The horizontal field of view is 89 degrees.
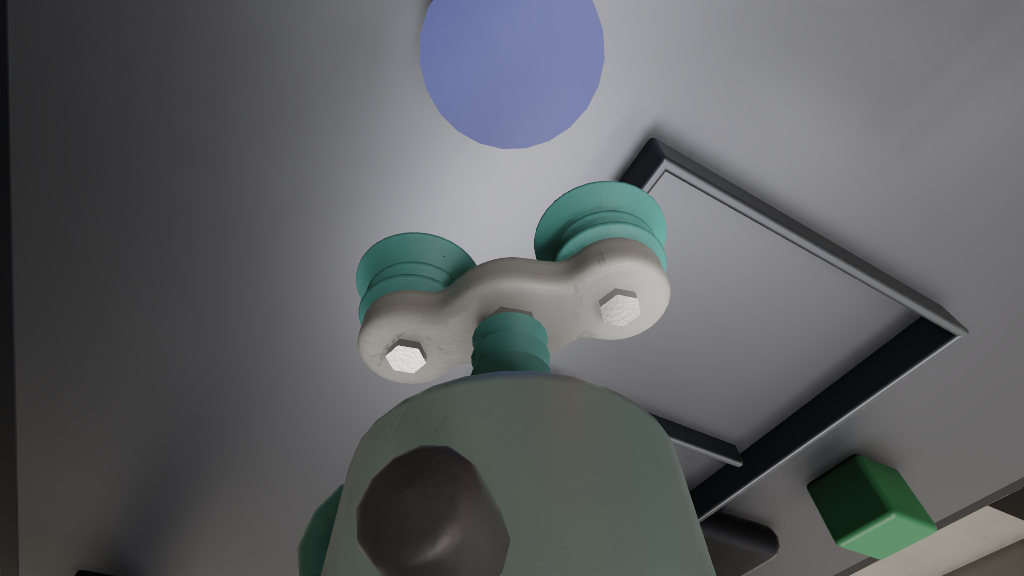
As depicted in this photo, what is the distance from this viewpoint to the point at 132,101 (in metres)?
0.31

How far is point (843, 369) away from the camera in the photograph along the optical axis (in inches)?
18.28

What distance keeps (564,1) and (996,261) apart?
1.295 ft

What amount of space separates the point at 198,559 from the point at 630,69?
732 mm

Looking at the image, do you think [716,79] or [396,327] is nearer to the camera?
[396,327]

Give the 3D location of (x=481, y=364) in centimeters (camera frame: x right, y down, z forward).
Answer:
(-0.6, 1.4, 9.8)

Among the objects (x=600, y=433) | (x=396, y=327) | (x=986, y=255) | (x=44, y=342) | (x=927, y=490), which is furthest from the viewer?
(x=927, y=490)

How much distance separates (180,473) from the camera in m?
0.53

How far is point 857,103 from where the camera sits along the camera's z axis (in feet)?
1.05

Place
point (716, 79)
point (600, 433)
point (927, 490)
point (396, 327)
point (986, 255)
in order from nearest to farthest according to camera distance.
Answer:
point (600, 433), point (396, 327), point (716, 79), point (986, 255), point (927, 490)

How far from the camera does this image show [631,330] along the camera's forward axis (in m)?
0.12

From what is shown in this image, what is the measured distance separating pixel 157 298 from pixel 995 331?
68.2 cm

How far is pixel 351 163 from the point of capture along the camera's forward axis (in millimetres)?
336

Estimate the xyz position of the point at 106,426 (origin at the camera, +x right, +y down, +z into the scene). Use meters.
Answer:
(-0.379, 0.129, 0.487)

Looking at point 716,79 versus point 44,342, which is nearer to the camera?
point 716,79

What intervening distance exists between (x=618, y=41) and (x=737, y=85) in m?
0.08

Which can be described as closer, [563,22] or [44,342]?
[563,22]

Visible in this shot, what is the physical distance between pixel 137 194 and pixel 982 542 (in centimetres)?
353.4

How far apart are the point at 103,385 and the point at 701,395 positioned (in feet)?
1.74

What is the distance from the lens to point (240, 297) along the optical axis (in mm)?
399

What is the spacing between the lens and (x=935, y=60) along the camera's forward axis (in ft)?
1.00

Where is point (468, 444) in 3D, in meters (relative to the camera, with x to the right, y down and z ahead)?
(-0.005, 0.018, 0.060)

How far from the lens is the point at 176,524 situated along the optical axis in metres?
0.59
